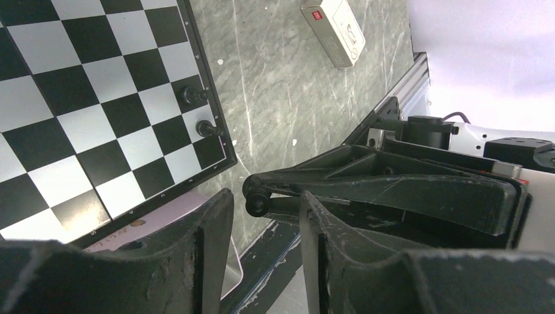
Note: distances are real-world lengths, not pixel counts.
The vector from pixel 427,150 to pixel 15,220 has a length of 290mm.
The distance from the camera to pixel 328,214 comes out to 104mm.
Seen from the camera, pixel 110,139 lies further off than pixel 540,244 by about 115mm.
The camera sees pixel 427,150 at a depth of 173mm.
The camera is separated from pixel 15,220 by 205mm.
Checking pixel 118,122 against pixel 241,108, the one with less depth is pixel 118,122.
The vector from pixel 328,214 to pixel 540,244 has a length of 101mm.
